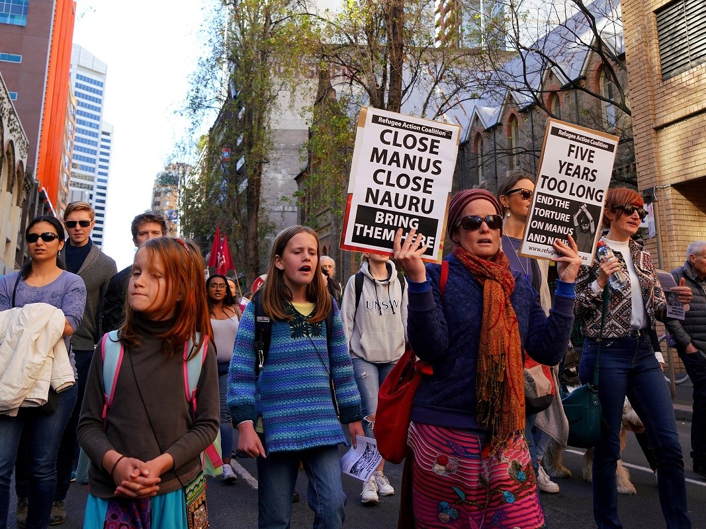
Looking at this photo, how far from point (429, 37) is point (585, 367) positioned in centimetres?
1484

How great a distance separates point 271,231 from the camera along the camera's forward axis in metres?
43.9

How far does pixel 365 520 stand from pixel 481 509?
258cm

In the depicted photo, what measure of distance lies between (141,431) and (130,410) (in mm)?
94

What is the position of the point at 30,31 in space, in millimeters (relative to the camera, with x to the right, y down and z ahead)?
(-27185, -19675, 56250)

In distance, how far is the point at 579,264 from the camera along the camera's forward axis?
3.31 meters

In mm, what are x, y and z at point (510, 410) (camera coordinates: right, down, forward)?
(655, 607, 2765)

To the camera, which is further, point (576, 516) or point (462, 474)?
point (576, 516)

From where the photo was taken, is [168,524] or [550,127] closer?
[168,524]

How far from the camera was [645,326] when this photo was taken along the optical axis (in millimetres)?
4290

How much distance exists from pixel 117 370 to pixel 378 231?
4.66ft

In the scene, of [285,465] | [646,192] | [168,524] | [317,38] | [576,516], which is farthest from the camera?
[317,38]

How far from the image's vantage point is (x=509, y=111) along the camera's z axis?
3127cm

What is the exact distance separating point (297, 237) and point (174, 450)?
1.39 meters

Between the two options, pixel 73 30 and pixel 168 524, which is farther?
pixel 73 30

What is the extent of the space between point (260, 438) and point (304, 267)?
90 cm

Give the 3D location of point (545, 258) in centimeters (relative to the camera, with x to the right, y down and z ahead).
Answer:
(108, -3, 374)

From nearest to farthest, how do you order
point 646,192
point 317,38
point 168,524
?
point 168,524, point 646,192, point 317,38

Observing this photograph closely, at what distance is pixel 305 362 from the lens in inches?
134

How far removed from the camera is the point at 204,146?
30.6 meters

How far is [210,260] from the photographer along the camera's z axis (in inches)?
680

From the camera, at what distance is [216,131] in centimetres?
2958

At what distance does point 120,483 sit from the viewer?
2480 millimetres
